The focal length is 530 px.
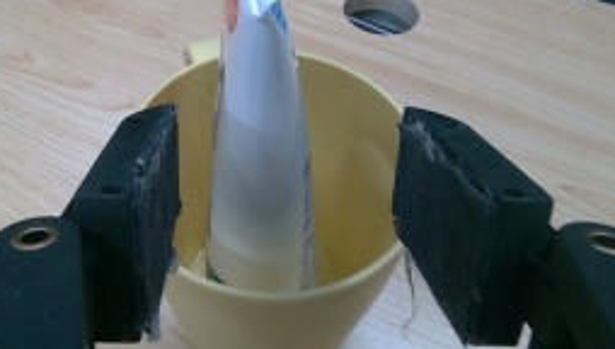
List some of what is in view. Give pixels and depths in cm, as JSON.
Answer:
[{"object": "white tube", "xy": [257, 119], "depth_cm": 12.0}, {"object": "yellow mug", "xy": [279, 325], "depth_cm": 13.8}]

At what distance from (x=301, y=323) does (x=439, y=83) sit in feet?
0.70

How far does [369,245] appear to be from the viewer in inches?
7.70

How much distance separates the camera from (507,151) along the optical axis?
28.7 cm

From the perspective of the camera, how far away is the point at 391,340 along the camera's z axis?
0.731 ft

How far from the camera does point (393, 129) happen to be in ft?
0.55

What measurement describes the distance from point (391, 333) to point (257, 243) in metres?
0.11

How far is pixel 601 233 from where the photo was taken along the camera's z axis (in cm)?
7.4

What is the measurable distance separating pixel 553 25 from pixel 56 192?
1.045ft

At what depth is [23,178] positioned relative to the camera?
252 millimetres

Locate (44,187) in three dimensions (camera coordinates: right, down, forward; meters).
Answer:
(-0.131, 0.007, 0.249)

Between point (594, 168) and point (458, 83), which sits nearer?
point (594, 168)

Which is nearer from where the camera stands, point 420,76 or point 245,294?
point 245,294

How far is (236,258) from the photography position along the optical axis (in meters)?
0.14

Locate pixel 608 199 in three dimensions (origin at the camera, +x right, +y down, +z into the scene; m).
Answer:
(0.144, 0.011, 0.273)

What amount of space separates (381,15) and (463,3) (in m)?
0.06

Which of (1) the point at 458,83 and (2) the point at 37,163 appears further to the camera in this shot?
(1) the point at 458,83

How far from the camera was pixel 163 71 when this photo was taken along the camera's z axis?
30.3 cm
